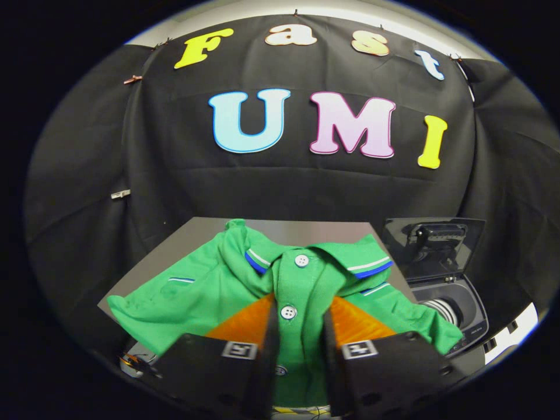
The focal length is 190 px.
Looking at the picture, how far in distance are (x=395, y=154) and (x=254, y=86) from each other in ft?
2.240

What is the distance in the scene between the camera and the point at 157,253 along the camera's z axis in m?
0.272

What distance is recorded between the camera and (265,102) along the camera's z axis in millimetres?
640

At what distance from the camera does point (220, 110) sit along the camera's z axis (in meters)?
0.652

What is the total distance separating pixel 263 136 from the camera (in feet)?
2.286

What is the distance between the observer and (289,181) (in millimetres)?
771

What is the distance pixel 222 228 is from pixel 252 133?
0.508 metres

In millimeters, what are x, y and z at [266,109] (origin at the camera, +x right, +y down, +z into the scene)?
(-65, -453, 652)

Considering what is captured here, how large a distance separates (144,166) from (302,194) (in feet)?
2.610

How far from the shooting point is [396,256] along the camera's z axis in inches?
15.93

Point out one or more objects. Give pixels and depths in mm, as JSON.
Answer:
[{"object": "counter", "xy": [298, 228], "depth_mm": 360}]

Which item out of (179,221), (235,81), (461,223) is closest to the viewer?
(461,223)

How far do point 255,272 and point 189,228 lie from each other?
268mm

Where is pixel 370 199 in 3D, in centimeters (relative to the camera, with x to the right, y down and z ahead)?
(40.0, -5.9, 77.9)

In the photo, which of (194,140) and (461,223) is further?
(194,140)

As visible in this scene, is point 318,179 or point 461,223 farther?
point 318,179

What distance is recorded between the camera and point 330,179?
0.759 meters

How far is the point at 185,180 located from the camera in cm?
78.1
